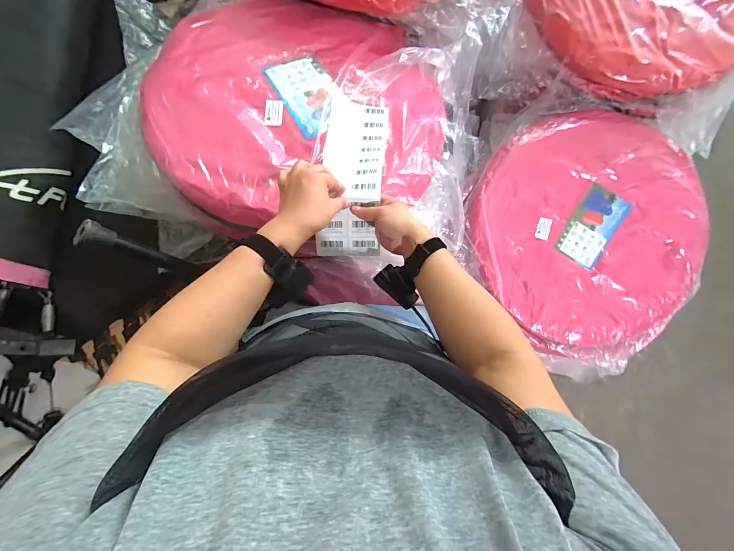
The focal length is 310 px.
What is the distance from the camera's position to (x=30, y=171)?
628 mm

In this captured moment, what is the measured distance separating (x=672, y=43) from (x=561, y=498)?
93.0 centimetres

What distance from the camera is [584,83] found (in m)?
0.674

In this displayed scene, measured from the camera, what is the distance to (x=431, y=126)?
580mm

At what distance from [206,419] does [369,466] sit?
0.111 metres

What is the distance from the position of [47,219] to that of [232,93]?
492mm

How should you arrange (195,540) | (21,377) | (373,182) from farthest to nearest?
(21,377) > (373,182) > (195,540)

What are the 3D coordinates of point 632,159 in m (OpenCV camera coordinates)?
(0.619, -0.269, 0.717)

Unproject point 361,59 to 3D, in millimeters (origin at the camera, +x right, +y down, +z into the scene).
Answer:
(-11, -423, 605)

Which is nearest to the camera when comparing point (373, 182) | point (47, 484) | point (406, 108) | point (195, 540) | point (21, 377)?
point (195, 540)

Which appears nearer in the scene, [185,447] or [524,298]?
[185,447]

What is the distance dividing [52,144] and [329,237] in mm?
642

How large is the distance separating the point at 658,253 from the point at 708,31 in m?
0.467

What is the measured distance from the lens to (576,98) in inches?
27.84

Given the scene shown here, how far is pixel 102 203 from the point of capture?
1.667ft

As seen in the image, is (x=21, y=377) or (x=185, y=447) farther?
(x=21, y=377)

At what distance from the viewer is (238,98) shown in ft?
1.782

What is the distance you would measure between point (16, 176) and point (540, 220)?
3.675 feet

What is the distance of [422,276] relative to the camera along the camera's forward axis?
0.418 m

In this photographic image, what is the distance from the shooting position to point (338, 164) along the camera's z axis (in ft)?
1.664

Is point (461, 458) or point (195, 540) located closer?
point (195, 540)

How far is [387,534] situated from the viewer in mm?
157

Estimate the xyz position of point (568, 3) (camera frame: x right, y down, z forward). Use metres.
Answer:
(0.416, -0.561, 0.636)
